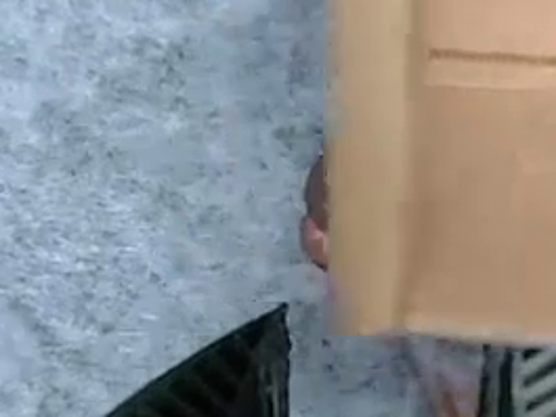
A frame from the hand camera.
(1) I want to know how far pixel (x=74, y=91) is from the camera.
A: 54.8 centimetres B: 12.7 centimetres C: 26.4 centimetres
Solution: B
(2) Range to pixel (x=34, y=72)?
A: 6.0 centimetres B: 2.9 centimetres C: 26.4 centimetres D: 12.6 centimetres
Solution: D
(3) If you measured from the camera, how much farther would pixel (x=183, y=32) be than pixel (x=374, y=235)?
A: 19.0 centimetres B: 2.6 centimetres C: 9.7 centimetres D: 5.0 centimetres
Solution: D
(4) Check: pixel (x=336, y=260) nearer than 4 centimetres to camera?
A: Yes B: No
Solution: B
